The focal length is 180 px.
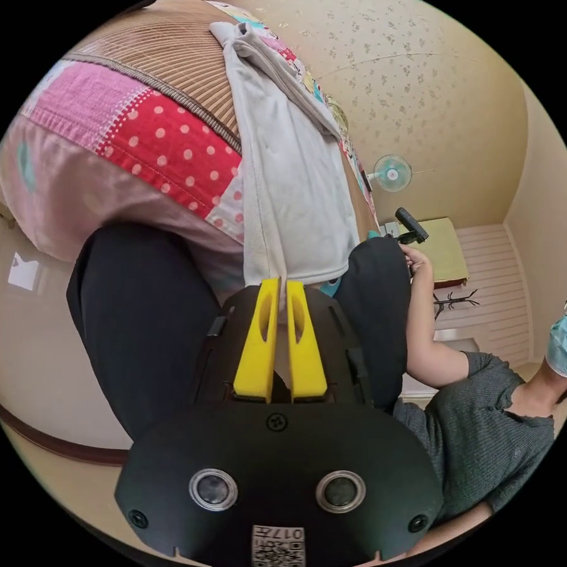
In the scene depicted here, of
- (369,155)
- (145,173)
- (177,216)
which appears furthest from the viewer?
(369,155)

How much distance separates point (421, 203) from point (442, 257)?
2.772ft

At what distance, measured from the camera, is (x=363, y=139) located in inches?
53.64

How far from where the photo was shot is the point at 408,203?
1990 millimetres

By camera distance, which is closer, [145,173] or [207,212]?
[145,173]

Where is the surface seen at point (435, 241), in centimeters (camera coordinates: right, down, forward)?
(226.9, -63.4, 202.3)

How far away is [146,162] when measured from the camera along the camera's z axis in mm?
99

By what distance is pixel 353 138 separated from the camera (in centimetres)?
138.3

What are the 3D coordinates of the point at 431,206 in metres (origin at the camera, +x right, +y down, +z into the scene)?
(2.159, -1.133, 1.896)

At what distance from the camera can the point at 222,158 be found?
0.464ft

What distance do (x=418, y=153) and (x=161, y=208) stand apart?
94.49 inches

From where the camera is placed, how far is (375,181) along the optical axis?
5.349 ft

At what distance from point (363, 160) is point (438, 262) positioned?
1.753 metres

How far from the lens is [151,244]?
6.14 inches

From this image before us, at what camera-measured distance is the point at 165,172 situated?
114mm

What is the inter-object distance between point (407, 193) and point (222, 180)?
2.664 meters

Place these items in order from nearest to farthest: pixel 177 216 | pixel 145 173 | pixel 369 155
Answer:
pixel 145 173 → pixel 177 216 → pixel 369 155

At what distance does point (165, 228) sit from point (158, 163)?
79 millimetres

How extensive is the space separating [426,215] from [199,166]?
3.158 meters

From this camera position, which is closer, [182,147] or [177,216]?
[182,147]

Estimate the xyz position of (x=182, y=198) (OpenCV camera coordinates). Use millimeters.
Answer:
(-95, -79, 139)

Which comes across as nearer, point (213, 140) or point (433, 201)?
point (213, 140)

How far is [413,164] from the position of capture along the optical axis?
1439mm
